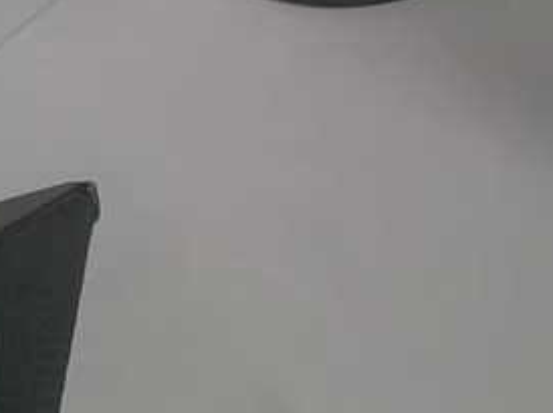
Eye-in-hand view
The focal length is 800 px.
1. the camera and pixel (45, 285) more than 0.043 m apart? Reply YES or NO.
YES.
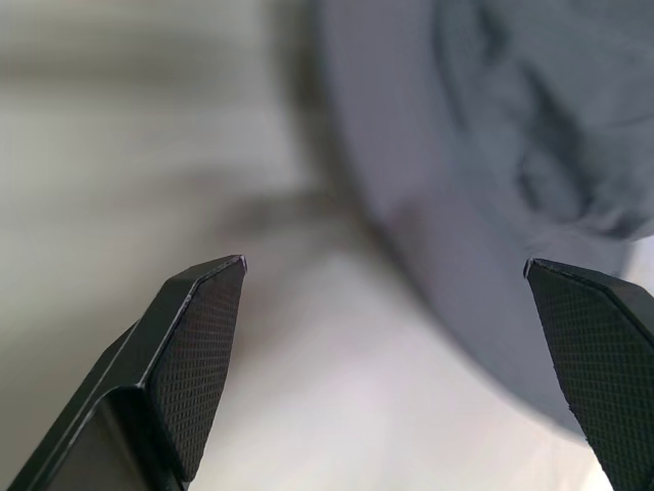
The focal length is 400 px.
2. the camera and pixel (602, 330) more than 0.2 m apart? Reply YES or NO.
NO.
